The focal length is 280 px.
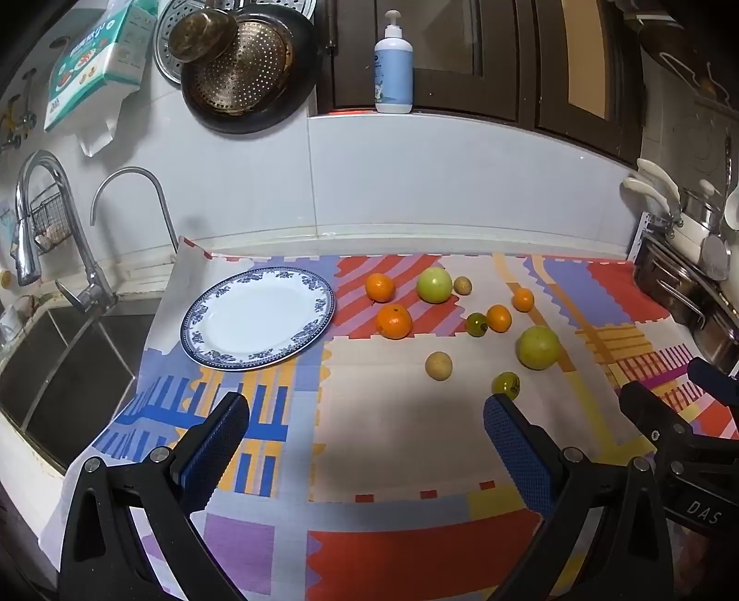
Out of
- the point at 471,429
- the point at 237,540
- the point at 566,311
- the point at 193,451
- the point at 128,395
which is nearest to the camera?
the point at 193,451

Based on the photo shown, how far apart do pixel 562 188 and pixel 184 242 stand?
0.67m

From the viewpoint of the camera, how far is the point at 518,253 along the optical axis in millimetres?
472

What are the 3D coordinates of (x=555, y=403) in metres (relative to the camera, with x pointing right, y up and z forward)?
(0.202, -0.094, 0.243)

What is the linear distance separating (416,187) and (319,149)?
0.544 ft

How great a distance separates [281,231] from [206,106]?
10.20 inches

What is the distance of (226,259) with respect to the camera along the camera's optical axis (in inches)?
17.87

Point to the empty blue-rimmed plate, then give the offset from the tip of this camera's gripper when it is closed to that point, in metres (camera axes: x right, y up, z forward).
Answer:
[259, 319], offset (-0.142, 0.028, 0.230)

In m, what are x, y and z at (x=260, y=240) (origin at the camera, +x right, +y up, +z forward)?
(-0.187, 0.131, 0.467)

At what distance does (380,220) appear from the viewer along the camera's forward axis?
1.504 feet

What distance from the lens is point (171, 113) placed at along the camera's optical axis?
0.30 metres

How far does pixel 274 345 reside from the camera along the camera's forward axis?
0.32 metres

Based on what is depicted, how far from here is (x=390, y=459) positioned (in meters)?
0.22

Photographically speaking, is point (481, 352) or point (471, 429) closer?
point (471, 429)

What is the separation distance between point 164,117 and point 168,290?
12.27 inches

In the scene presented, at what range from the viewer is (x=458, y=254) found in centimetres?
47.8

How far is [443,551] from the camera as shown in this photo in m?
0.15

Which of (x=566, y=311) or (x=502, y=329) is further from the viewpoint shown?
(x=566, y=311)
